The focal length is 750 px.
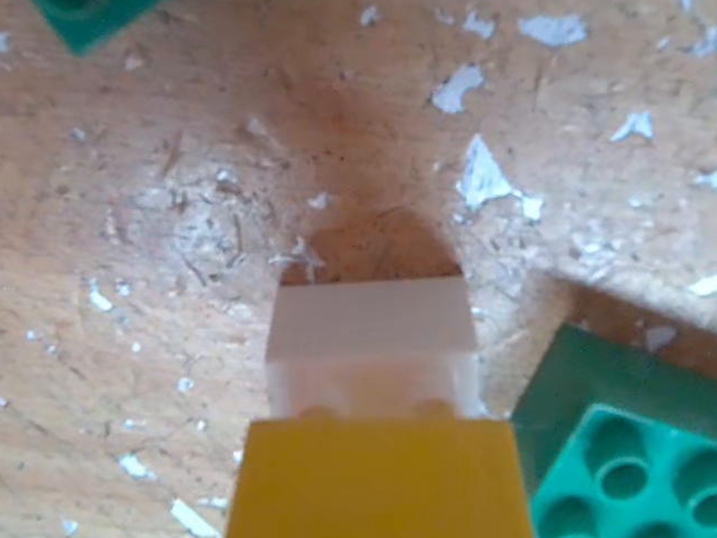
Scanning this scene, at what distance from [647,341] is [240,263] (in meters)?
0.072

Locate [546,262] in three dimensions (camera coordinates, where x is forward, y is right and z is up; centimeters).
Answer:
(12.5, 3.1, 0.1)

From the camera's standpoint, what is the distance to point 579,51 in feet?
0.352

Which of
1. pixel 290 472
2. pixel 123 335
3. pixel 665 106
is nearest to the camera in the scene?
pixel 290 472

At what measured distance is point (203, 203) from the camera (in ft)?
0.391

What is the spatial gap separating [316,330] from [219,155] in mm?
29

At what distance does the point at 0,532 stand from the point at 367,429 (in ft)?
0.327

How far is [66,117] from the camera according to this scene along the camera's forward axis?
0.369 ft

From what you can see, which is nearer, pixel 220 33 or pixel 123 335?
pixel 220 33

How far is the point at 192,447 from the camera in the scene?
14.4 cm

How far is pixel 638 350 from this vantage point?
0.133 m

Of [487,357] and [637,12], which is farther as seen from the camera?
[487,357]

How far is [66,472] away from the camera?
0.481 feet

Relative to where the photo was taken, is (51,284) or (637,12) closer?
(637,12)

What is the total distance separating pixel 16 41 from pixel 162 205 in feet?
0.101

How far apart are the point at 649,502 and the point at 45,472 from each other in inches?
4.27

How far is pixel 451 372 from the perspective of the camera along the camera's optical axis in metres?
0.109

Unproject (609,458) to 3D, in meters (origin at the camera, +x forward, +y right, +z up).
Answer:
(0.115, 0.038, -0.026)

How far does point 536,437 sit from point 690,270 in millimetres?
37

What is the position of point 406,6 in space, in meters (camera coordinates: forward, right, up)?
(0.104, 0.007, 0.035)

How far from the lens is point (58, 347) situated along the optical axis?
133mm

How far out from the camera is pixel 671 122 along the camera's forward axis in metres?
0.113

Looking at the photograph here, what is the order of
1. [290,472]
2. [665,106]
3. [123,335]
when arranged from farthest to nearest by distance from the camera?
[123,335] → [665,106] → [290,472]
